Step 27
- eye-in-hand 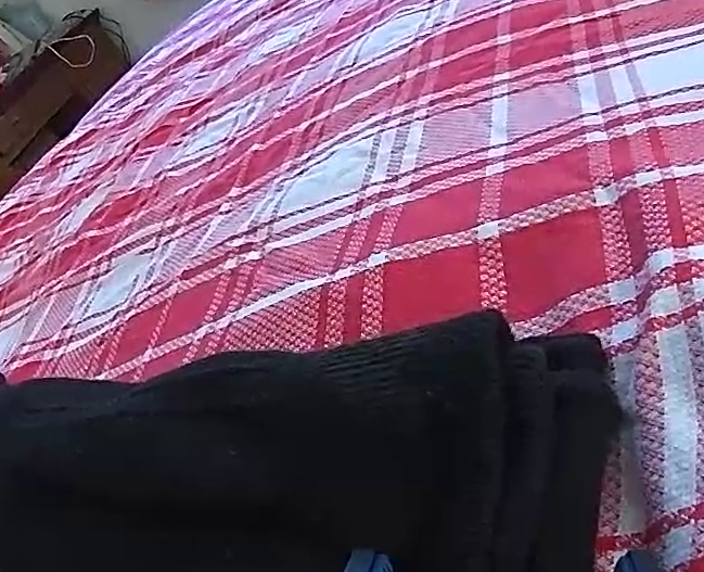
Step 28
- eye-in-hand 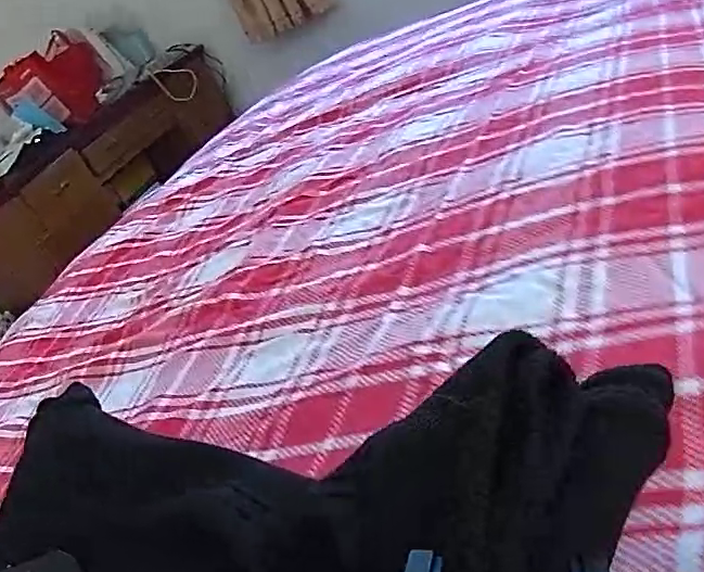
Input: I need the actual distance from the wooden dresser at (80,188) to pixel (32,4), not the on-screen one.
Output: 119.6 cm
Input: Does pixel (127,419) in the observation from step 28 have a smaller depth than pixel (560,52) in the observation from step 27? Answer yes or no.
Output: no
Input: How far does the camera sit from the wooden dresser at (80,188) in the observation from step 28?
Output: 208.1 cm
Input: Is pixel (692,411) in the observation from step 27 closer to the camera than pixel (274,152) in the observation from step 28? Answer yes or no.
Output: yes
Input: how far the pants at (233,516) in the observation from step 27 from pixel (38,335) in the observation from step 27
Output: 33.2 cm
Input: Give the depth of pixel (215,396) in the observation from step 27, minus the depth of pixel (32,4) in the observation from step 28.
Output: -240.5 cm
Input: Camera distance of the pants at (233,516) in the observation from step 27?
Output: 14.0 cm
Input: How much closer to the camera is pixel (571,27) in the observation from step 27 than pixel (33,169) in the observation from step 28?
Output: 163.9 cm
